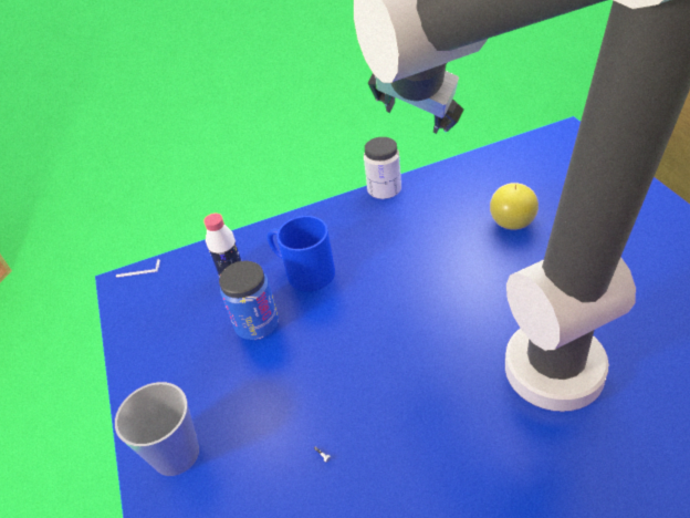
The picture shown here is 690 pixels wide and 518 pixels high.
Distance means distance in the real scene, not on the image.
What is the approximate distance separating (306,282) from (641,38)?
25.99 inches

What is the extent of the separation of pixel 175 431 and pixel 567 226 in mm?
515

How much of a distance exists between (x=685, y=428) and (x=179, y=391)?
0.65 metres

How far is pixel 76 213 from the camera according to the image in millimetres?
2493

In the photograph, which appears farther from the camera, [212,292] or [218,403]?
[212,292]

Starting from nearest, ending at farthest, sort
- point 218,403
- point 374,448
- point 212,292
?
point 374,448 < point 218,403 < point 212,292

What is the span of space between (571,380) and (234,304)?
480mm

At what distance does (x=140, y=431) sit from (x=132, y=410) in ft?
0.12

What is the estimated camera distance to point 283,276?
107.7cm

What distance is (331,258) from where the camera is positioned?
1034 millimetres

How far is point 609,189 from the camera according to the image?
0.58m

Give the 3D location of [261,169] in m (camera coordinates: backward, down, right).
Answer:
(-2.555, -0.365, -0.342)

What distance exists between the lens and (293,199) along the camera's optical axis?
2.39 meters

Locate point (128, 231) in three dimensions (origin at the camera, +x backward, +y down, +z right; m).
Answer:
(-2.368, -0.103, -0.821)

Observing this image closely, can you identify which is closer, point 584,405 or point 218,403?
point 584,405

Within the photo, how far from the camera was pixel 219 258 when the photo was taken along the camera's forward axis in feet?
3.39

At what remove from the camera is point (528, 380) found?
0.83 m

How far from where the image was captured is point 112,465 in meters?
1.67

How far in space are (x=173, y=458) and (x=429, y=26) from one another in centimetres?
59.9

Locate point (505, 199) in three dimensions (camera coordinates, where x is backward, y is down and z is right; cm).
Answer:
(-104.7, -9.9, 27.0)

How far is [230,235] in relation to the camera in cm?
102.3

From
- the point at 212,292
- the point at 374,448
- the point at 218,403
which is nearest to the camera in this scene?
the point at 374,448
